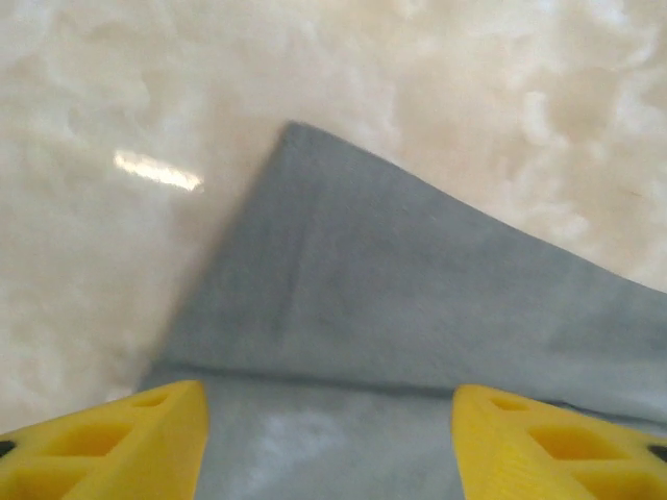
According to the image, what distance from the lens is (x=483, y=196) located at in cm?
19.4

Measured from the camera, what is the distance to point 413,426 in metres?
0.220

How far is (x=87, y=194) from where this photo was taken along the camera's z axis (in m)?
0.159

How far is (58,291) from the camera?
166mm

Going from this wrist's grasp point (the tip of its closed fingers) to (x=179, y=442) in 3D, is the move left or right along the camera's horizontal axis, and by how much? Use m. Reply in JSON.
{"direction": "left", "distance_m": 0.029}

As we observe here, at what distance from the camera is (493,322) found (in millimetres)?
214

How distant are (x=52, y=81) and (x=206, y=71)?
0.180 ft

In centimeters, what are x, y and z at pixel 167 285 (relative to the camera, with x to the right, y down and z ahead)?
(-6.8, 1.4, 17.5)

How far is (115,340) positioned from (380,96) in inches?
6.08

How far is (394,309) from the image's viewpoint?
20.0cm

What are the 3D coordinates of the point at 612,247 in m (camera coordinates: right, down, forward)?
(0.153, -0.003, 0.218)

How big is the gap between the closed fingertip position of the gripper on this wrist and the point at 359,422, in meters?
0.131

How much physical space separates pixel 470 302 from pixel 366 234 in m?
0.068

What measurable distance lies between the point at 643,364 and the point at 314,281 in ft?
0.697

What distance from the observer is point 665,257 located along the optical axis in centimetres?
22.7

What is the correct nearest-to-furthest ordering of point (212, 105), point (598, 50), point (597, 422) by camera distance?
point (597, 422)
point (212, 105)
point (598, 50)

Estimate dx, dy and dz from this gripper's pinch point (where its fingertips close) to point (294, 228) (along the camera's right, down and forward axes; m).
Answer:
(-0.015, -0.045, 0.086)

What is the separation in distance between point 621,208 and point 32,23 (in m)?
0.273

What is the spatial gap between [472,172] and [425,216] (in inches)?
1.17

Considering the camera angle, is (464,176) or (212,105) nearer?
(212,105)

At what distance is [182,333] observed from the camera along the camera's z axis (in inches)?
7.14

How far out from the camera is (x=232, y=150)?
16.6 centimetres

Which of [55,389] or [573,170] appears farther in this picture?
[573,170]

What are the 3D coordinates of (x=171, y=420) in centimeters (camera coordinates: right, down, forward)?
(-2.8, 3.1, 7.4)

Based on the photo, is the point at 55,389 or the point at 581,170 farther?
the point at 581,170

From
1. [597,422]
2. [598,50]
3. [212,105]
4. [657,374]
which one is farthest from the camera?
[657,374]

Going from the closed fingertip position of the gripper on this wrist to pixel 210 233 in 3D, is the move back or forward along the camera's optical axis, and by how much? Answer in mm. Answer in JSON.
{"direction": "forward", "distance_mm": 79}
